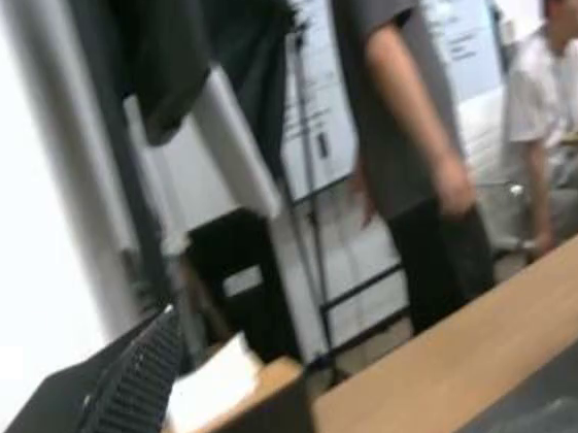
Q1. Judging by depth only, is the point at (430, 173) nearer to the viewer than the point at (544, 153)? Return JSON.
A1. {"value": true}

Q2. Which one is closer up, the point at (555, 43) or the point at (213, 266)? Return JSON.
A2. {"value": "point at (555, 43)"}

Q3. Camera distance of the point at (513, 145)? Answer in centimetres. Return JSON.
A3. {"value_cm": 199}

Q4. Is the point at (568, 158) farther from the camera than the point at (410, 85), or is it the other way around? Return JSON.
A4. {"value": "point at (568, 158)"}

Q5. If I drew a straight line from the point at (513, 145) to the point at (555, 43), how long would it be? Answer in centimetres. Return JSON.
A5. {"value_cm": 33}

